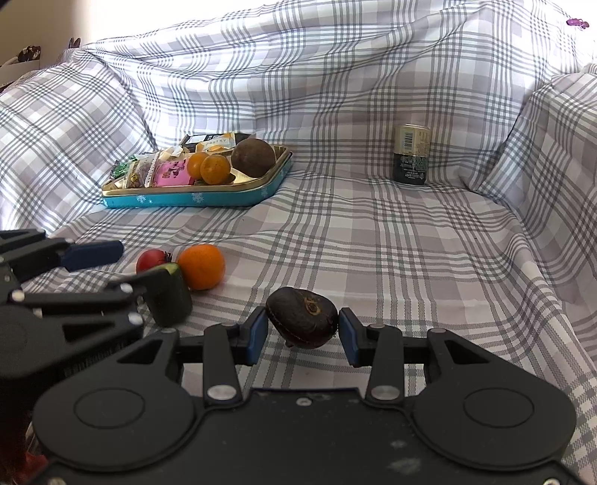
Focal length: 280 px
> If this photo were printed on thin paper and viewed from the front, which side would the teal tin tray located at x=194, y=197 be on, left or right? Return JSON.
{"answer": "left"}
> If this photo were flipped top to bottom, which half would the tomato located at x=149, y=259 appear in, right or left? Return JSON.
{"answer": "left"}
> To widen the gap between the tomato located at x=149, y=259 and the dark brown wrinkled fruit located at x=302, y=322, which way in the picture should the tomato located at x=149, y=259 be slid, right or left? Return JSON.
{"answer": "left"}
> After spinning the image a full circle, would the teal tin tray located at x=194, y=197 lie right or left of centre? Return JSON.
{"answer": "left"}
